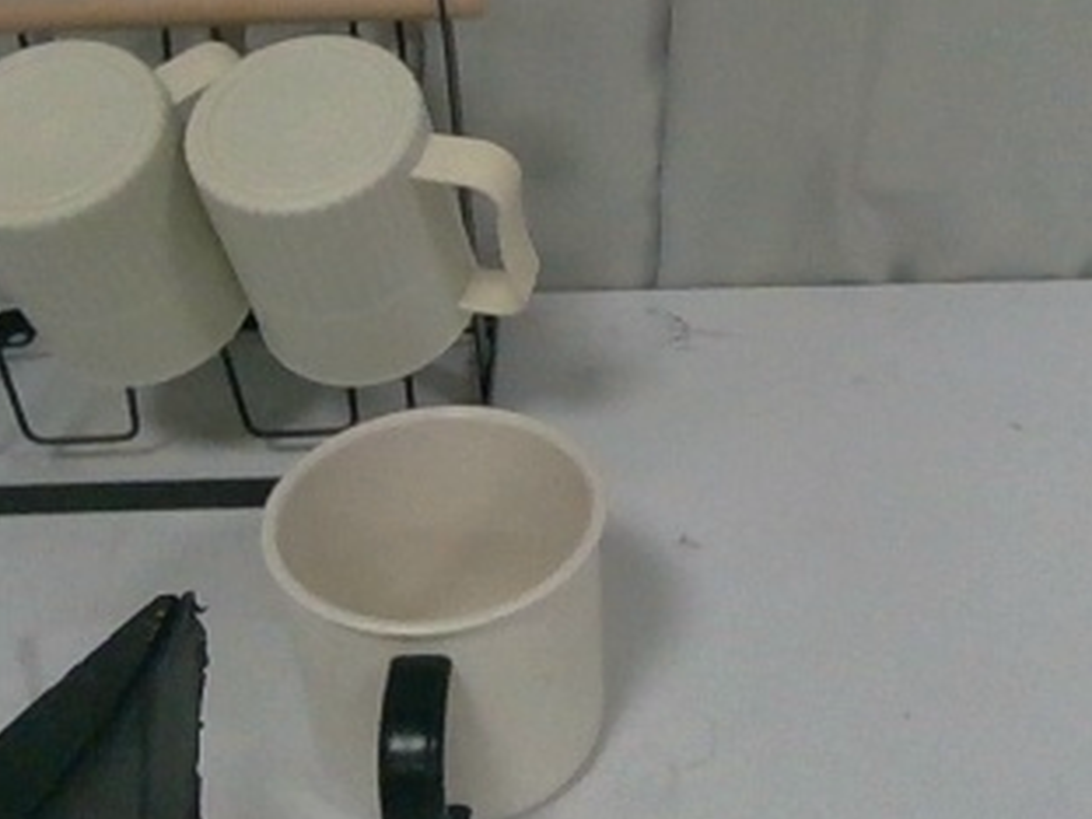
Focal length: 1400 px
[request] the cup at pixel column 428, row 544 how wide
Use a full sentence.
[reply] To grasp the cup at pixel column 428, row 544, the gripper must open about 82 mm.
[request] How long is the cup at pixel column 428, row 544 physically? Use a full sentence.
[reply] Taking its longest dimension, the cup at pixel column 428, row 544 measures about 119 mm.
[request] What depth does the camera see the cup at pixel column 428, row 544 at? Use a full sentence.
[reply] From where the picture was taken, the cup at pixel column 428, row 544 is about 448 mm away.
